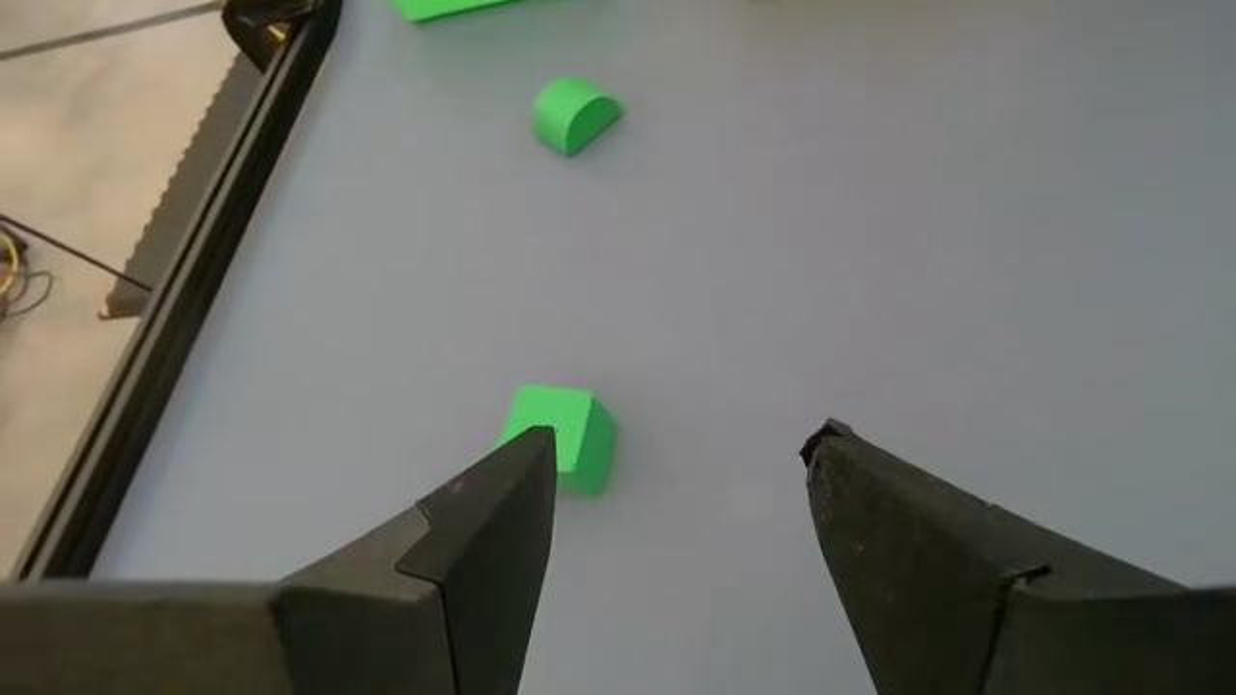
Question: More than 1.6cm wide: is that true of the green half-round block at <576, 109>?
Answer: yes

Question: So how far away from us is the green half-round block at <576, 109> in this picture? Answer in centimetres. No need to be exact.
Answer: 30cm, roughly.

